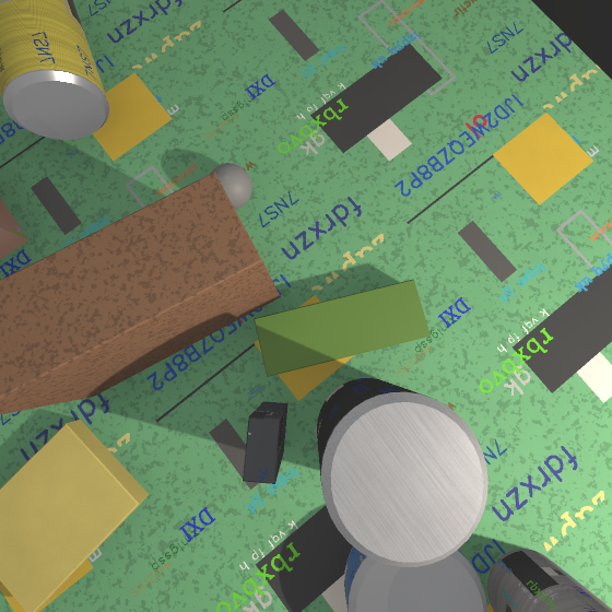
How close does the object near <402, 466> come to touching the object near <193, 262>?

8.0 centimeters

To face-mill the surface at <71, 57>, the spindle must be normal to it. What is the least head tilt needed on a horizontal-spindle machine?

36°

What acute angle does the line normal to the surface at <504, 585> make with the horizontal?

2°

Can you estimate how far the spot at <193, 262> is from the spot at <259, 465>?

11.5 centimeters

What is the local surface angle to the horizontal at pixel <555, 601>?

89°

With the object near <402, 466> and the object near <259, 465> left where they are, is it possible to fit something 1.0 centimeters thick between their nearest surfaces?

yes

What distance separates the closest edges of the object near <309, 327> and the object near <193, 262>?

0.8 centimeters

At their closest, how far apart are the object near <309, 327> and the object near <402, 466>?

1.8 centimeters

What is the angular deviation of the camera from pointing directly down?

8°

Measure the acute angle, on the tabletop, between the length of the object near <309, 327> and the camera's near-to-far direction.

80°

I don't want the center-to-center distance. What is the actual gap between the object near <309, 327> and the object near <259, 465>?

1.9 centimeters

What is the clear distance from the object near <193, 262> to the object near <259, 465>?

6.3 centimeters

